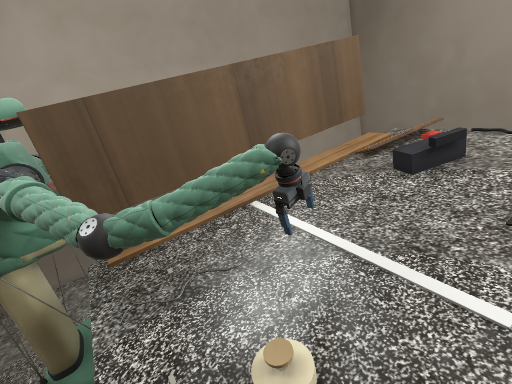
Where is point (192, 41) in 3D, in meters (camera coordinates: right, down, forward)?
(-0.573, -1.357, 2.619)

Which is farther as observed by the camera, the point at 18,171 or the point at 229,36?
the point at 229,36

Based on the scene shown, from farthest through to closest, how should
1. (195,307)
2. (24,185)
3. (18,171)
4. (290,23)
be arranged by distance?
(290,23) → (18,171) → (24,185) → (195,307)

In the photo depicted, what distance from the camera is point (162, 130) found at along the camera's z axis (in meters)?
1.355

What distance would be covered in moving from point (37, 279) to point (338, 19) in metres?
3.723

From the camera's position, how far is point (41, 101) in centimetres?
216.9

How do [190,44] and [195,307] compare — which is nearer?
[195,307]

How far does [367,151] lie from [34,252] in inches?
63.18

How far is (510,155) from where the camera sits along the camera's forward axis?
3.761 feet

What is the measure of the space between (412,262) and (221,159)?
3.447ft

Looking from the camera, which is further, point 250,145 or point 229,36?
point 229,36

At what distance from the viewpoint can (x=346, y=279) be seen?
73.3 centimetres

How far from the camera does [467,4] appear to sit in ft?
8.186

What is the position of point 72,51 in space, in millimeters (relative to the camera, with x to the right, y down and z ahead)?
(-1389, -1063, 2198)

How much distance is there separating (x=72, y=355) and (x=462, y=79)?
11.870 feet

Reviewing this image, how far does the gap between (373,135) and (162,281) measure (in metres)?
1.446

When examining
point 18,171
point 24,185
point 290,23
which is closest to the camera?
point 24,185

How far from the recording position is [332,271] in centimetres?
77.2

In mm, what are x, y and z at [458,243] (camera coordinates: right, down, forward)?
(529, 135, 759)

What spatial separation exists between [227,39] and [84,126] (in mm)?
2024

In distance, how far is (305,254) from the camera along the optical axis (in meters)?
0.866

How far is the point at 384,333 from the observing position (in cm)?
57.5

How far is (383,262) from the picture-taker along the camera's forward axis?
0.747m
